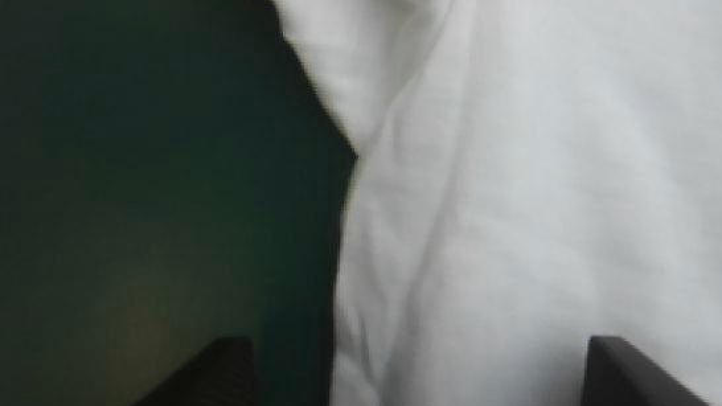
Query: Is the T-shirt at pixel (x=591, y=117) to the gripper's left or to its right? Format: JSON
Result: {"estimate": "right"}
Query: vertical offset of the T-shirt from the tool axis in the gripper's frame? Give it in cm. Format: JSON Positive means down.
Result: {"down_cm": -4.1}
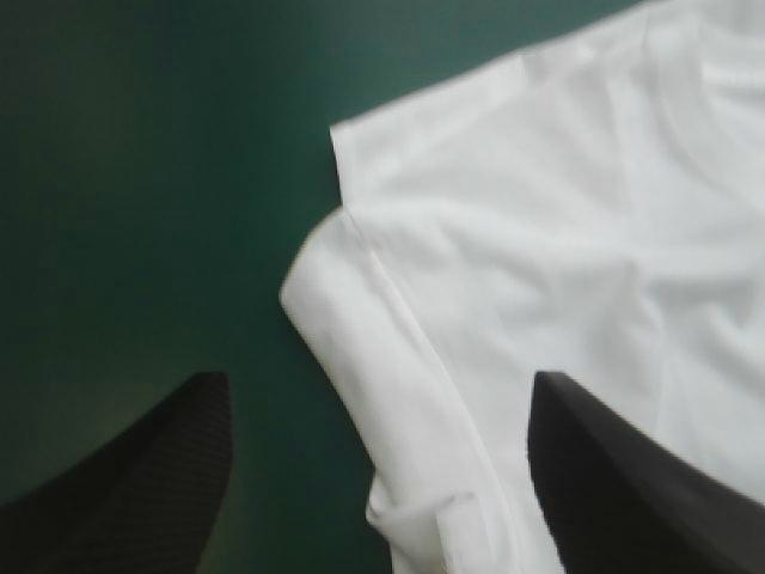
Query: Is the T-shirt at pixel (x=545, y=215) to the gripper's left or to its right? Format: JSON
Result: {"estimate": "right"}
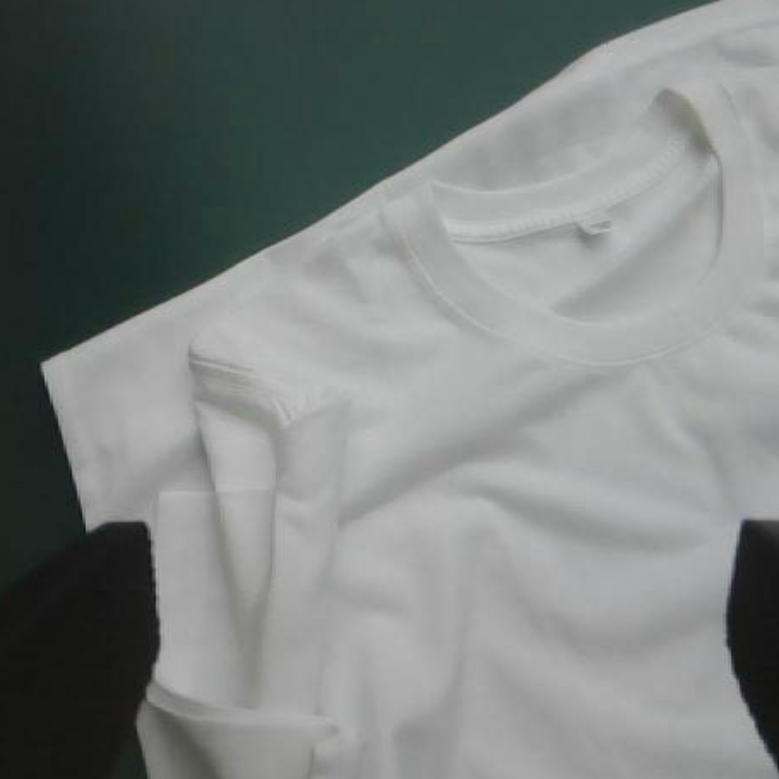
Query: Is the sleeve at pixel (x=237, y=733) to the gripper's left or to its right? Format: JSON
Result: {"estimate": "left"}
